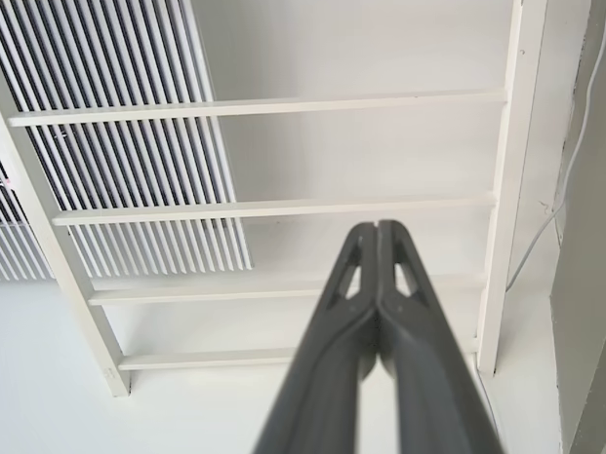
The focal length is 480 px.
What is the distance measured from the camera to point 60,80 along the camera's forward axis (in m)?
0.780

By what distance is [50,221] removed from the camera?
871mm

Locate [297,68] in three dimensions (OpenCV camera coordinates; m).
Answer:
(-0.009, -0.272, 0.818)

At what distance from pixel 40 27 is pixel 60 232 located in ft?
1.140

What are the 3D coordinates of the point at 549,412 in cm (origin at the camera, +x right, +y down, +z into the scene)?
(53.5, 40.6, 100.2)

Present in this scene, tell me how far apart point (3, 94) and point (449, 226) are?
780 mm

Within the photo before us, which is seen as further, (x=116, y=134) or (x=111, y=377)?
(x=111, y=377)

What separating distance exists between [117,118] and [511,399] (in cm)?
96.1

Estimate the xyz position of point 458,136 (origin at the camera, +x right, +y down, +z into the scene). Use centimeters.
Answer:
(28.6, -16.5, 84.9)

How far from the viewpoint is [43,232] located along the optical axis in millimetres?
879

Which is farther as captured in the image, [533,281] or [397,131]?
[533,281]

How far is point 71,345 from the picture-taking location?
3.741 ft

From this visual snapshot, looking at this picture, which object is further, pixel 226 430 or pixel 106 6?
pixel 226 430

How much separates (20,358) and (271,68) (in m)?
0.857

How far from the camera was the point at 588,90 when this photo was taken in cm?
67.5

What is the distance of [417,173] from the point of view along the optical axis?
0.903m

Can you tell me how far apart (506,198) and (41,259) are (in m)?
0.974

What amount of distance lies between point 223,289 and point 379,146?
0.452 m

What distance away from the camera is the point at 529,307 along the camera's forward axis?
1058 millimetres

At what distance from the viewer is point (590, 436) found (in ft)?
2.926

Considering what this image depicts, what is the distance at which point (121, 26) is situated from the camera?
731mm
